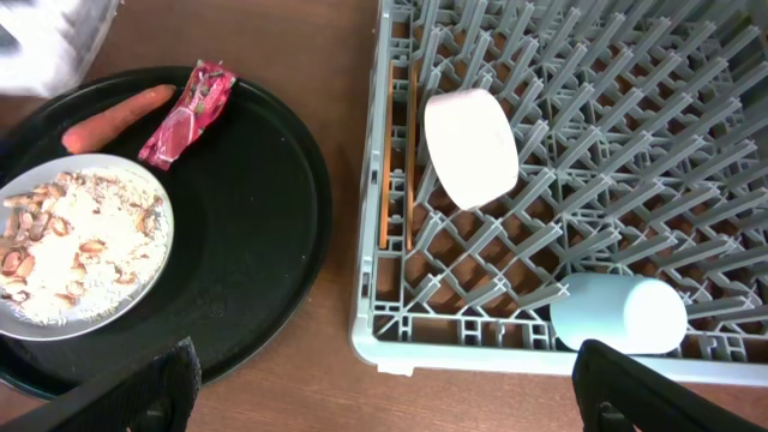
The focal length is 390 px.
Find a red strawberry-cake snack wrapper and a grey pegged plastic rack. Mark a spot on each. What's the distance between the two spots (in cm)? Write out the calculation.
Red strawberry-cake snack wrapper: pixel (198, 107), depth ≈ 43.6 cm
Grey pegged plastic rack: pixel (622, 150), depth ≈ 42.6 cm
Gap in the image plane ≈ 47.4 cm
Depth gap = 43.6 - 42.6 = 1.0 cm
Straight-line distance = sqrt(gap in the image plane^2 + depth gap^2) = sqrt(47.4^2 + 1.0^2) = 47.4 cm
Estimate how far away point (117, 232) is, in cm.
38.4
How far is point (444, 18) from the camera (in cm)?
53.3
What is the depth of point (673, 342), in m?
0.29
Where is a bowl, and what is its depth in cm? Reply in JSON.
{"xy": [89, 161], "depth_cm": 40.6}
